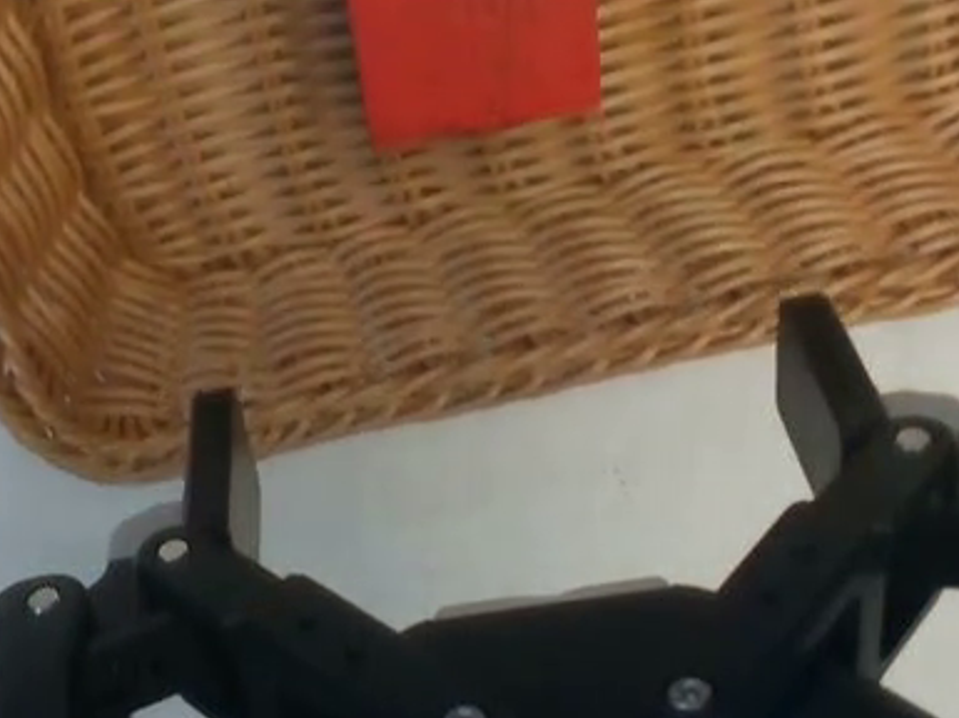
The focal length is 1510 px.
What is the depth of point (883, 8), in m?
0.36
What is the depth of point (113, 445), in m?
0.36
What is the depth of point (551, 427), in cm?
43.9
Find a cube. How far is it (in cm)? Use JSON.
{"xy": [477, 43], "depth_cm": 30.9}
